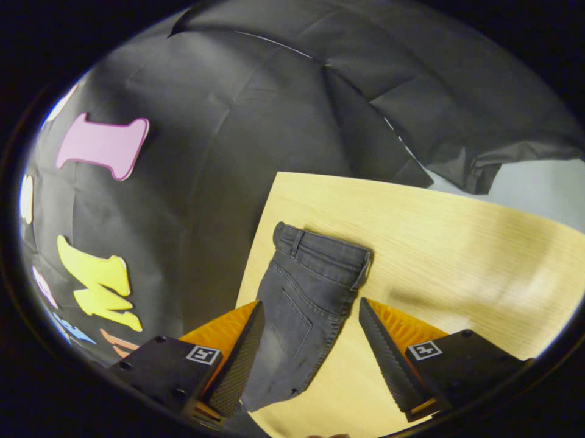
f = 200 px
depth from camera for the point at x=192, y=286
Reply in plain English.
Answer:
The picture puts the point at x=192, y=286 at a depth of 0.516 meters.
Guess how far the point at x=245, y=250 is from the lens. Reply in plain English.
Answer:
The picture puts the point at x=245, y=250 at a depth of 0.584 meters.
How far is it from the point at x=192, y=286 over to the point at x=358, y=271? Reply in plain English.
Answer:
The distance separating the point at x=192, y=286 and the point at x=358, y=271 is roughly 0.524 meters.
